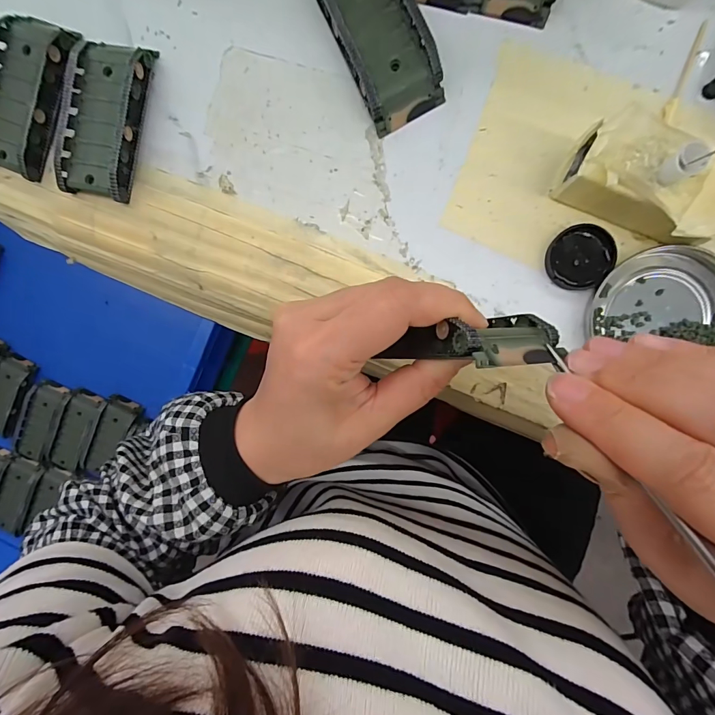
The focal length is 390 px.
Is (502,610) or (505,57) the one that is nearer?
(502,610)

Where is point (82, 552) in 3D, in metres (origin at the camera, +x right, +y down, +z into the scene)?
(-0.155, 0.110, 0.201)

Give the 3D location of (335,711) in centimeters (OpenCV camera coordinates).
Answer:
(-0.8, 12.4, 12.7)

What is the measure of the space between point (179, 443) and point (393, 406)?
0.121m

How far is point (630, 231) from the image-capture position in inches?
9.58

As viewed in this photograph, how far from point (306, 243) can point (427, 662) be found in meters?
0.226

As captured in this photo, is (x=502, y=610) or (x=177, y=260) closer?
(x=502, y=610)

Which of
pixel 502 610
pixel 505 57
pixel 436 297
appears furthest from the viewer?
pixel 505 57

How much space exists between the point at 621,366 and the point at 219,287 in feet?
0.716

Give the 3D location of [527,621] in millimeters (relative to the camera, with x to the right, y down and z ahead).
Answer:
(77, 121, 176)

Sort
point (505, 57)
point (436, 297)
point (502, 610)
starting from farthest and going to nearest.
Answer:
point (505, 57)
point (502, 610)
point (436, 297)

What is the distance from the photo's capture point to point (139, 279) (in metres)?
0.263

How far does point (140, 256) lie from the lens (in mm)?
255

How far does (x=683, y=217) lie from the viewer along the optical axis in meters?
0.211

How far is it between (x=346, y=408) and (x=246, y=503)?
9.2 centimetres

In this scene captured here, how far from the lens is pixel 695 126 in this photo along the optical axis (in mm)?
240

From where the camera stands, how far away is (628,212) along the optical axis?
240 millimetres

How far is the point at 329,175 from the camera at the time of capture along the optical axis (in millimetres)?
253

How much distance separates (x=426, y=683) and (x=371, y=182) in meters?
0.257

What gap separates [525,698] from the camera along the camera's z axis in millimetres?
146

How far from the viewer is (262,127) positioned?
253 millimetres

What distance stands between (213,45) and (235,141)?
0.059 meters

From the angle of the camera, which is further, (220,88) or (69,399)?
(69,399)
